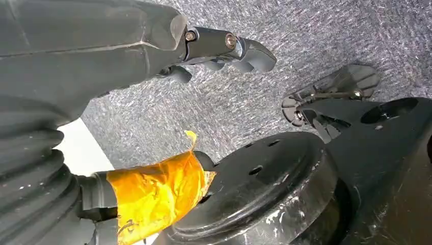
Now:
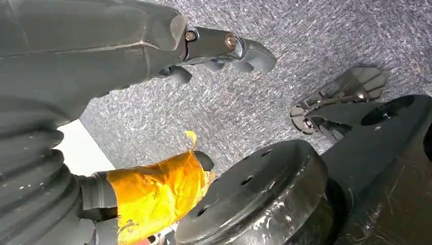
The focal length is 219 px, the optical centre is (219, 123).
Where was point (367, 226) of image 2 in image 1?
[374, 226]
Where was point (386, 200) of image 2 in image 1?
[393, 200]
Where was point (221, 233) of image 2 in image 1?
[229, 223]
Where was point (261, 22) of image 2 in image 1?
[263, 6]
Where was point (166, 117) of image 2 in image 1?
[155, 95]
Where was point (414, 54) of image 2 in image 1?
[409, 57]
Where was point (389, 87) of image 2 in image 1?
[381, 88]
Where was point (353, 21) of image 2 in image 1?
[357, 17]
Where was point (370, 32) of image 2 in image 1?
[371, 30]
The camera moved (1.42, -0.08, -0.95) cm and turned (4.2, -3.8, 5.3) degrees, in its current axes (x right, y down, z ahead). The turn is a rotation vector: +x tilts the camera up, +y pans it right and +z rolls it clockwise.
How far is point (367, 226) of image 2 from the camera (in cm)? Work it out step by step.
In image 1: (374, 226)
Lens distortion: small
Without the rotation = (374, 226) rotated by (-4.2, 3.8, -5.3) degrees = (414, 236)
Disparity in x = 414 − 367 = 47 px
Pixels from centre = 414 − 219 = 195 px
Depth = (focal length × move right − pixels from centre × move ahead) ÷ disparity = (219 × 1.42 − 195 × (-0.95)) ÷ 47 = (310.98 − (-185.25)) ÷ 47 = 496.23 ÷ 47 = 10.6 cm
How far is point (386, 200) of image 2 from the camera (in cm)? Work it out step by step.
In image 1: (393, 200)
Lens distortion: small
Without the rotation = (393, 200) rotated by (-4.2, 3.8, -5.3) degrees = (431, 205)
Disparity in x = 431 − 386 = 45 px
Pixels from centre = 431 − 219 = 212 px
Depth = (focal length × move right − pixels from centre × move ahead) ÷ disparity = (219 × 1.42 − 212 × (-0.95)) ÷ 45 = (310.98 − (-201.4)) ÷ 45 = 512.38 ÷ 45 = 11.4 cm
